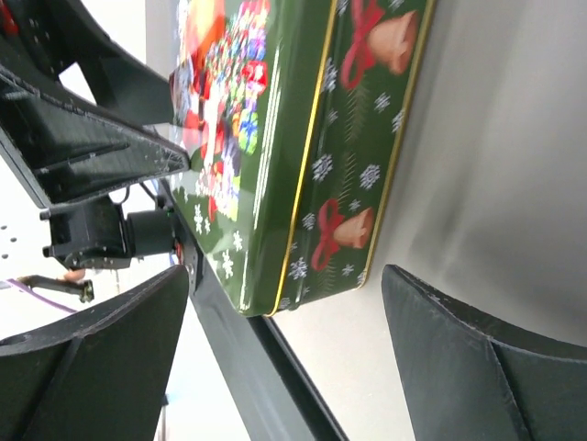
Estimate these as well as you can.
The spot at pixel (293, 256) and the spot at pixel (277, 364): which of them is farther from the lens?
The spot at pixel (277, 364) is the farther one.
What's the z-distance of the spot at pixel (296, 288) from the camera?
Maybe 170 millimeters.
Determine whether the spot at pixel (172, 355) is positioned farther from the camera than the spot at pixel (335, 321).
Nope
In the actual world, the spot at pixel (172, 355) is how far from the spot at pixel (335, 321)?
Somewhere around 124 millimeters.
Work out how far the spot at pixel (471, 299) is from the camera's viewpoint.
144 millimeters or so.
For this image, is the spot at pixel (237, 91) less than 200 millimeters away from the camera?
Yep
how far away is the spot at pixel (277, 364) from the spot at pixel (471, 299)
Roughly 214 millimeters in a straight line.
